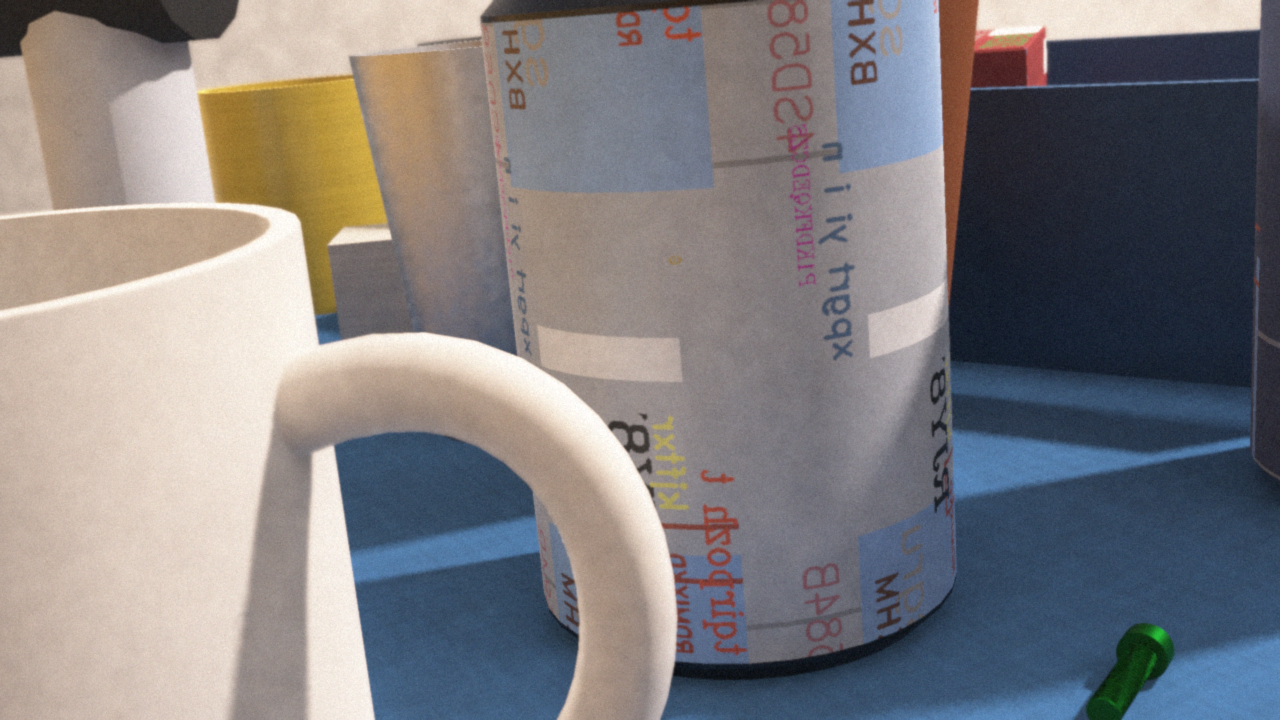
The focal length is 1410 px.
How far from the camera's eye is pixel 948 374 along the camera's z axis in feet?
0.770

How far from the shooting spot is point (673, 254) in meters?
0.204

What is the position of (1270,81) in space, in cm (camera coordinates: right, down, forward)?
(11.7, -5.2, 26.1)

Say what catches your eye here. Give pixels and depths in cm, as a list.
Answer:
- bolt (1131, 670): 20.5 cm

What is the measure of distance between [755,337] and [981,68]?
0.240 m

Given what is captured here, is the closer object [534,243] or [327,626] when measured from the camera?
[327,626]

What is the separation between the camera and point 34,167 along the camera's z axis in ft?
11.110

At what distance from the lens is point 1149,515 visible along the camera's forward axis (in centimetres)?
27.6

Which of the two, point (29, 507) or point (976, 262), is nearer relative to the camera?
point (29, 507)

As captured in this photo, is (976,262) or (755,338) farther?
(976,262)

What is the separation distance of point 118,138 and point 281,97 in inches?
3.97

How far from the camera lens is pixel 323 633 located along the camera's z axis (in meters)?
0.147

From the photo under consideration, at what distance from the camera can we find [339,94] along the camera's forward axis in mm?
521

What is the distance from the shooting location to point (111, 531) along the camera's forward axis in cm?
12.2

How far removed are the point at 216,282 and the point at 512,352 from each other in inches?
8.61

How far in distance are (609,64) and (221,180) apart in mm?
364

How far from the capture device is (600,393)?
216mm

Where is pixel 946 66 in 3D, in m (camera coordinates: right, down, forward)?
(0.067, -0.064, 0.307)
